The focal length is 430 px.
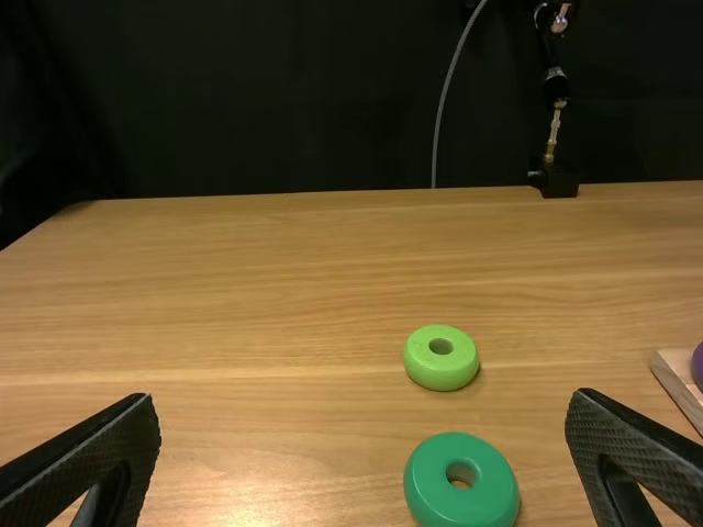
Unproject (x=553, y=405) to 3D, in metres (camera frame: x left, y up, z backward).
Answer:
(-0.128, -0.093, -0.276)

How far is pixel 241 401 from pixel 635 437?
0.26 meters

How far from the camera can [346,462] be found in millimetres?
245

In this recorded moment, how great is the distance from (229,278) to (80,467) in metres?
0.37

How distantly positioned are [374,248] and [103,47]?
517mm

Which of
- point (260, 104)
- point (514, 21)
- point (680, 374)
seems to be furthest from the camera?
point (260, 104)

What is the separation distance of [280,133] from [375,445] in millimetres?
553

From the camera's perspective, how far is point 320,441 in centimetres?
25.9

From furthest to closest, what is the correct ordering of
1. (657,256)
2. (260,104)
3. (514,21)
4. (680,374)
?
(260,104) > (514,21) > (657,256) > (680,374)

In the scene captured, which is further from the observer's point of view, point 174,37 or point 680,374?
point 174,37

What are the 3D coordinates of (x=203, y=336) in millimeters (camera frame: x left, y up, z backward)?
(123, -61, -348)

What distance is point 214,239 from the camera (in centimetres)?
49.5

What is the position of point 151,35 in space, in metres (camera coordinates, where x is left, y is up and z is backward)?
(0.296, 0.327, -0.616)

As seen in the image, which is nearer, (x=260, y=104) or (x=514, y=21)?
(x=514, y=21)

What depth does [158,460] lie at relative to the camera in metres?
0.25

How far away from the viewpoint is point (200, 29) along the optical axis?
613 millimetres

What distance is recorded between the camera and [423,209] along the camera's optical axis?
550 mm

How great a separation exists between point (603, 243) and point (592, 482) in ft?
1.48

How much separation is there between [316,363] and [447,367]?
0.10m

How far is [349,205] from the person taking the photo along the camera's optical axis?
569 millimetres

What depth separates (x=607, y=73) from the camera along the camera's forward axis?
2.109 feet

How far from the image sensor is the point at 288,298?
391 mm

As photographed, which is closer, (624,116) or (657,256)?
(657,256)
